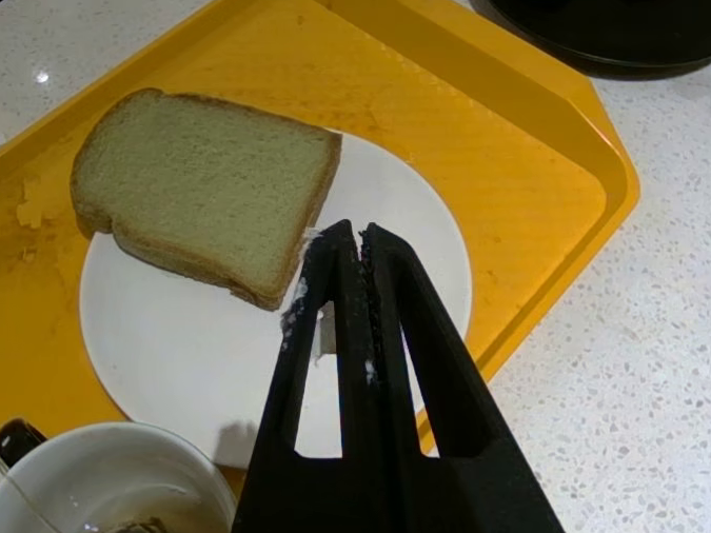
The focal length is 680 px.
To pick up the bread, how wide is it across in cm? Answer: That'd be about 13.3 cm.
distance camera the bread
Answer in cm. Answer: 37.8 cm.
